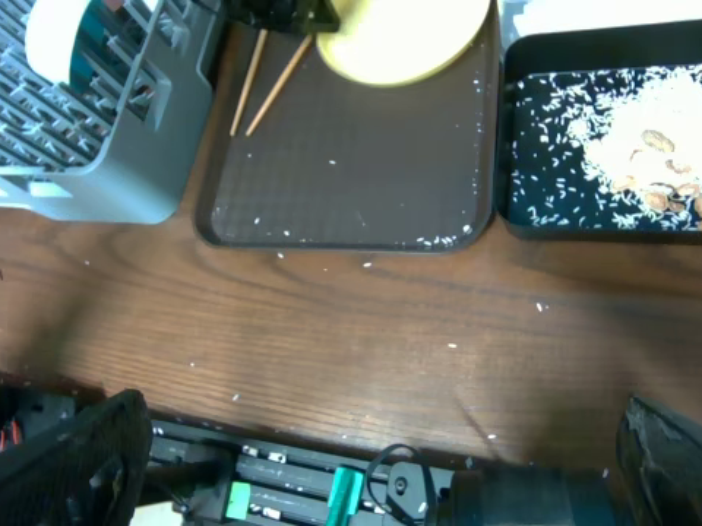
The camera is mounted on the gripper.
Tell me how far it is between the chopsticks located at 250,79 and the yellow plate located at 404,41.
approximately 18.0 centimetres
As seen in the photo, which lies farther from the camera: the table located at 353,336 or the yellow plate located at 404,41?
the yellow plate
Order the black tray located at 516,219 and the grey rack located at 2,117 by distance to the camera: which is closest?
the black tray
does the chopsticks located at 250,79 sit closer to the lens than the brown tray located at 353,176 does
no
